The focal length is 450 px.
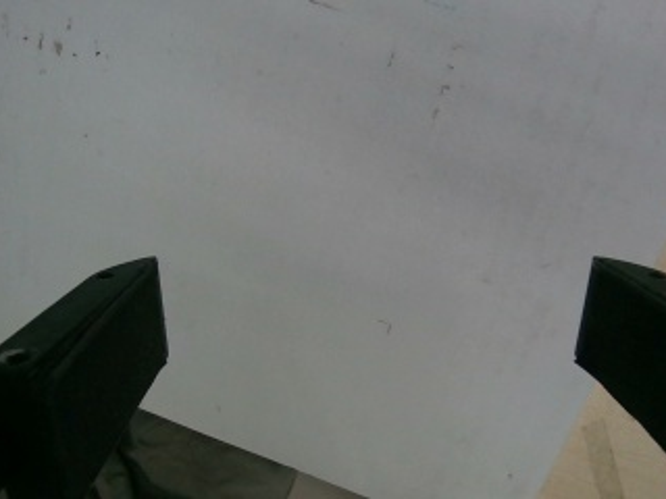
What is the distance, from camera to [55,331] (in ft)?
0.215

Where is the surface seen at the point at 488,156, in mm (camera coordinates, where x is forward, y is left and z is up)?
(207, -71, 42)

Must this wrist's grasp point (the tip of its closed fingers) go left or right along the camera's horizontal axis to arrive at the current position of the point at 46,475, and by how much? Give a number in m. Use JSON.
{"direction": "left", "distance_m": 0.047}

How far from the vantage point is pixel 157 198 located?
0.781ft

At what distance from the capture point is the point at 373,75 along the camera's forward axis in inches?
8.22

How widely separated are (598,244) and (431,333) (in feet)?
0.285

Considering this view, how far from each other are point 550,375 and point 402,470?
3.66 inches

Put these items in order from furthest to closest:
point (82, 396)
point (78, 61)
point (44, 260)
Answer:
point (44, 260)
point (78, 61)
point (82, 396)

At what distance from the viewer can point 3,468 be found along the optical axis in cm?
6.0

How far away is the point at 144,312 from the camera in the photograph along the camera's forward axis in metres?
0.084

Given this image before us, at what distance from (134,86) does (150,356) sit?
0.612 ft

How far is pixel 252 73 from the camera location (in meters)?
0.217

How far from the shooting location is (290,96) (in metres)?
0.217

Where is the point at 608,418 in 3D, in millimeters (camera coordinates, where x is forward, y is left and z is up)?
(236, -144, -88)

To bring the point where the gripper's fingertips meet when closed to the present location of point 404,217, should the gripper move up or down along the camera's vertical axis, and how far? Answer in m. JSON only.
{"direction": "up", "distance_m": 0.022}

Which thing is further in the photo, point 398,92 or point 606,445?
point 606,445

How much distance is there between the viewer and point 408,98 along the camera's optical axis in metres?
0.208

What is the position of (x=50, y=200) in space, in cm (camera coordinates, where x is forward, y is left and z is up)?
(24.9, 15.7, 2.7)

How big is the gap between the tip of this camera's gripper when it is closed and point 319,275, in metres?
0.120

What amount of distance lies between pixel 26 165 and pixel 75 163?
32mm

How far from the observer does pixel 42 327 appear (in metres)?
0.066

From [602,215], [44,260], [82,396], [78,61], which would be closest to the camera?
[82,396]

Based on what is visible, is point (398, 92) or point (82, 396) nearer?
point (82, 396)

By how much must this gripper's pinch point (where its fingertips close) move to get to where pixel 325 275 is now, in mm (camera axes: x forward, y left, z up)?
(118, 11, -7)

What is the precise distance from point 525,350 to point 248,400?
0.148 m

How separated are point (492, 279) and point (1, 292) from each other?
27.9 centimetres

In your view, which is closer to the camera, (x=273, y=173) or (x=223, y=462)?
(x=273, y=173)
